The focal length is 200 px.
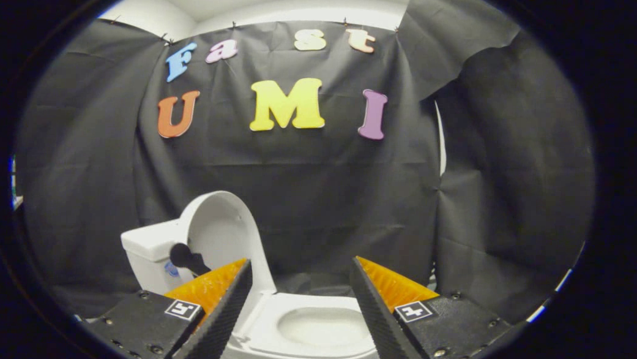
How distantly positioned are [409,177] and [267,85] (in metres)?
0.946

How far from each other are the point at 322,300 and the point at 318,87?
1.084 meters

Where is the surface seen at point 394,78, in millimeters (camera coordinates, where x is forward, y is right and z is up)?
(953, 462, 687)

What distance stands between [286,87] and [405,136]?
689 mm

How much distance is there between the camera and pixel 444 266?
0.733 metres

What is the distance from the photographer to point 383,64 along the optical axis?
3.112 ft

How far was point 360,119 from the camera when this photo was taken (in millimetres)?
970

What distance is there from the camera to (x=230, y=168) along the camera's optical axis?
0.980m

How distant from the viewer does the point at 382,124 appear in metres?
0.982

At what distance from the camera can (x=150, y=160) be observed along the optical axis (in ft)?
2.863

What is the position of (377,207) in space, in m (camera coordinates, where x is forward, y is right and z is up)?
(1.066, 0.335, -0.177)

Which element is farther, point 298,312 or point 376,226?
point 376,226

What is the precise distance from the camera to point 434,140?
0.885 metres

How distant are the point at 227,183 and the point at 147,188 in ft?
2.002

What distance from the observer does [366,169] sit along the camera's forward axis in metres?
1.045

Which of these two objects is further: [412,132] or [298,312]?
[412,132]

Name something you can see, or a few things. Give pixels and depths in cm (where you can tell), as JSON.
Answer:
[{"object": "small white toilet", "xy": [307, 340]}, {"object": "white tank", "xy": [151, 249], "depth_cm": 23.4}]
